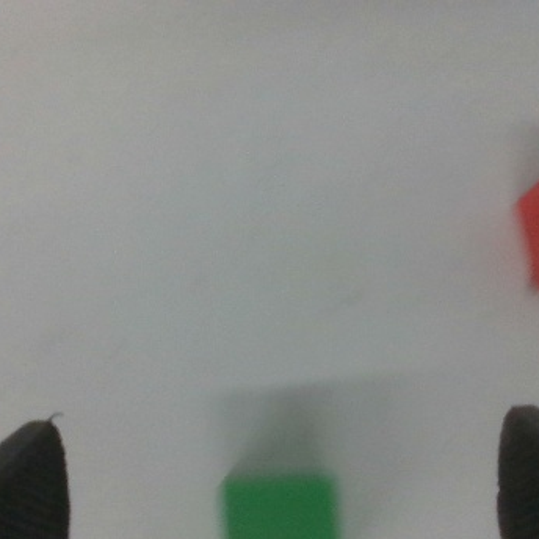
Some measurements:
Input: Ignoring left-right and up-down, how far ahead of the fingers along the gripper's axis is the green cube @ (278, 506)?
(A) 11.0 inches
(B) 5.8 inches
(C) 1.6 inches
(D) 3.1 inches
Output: B
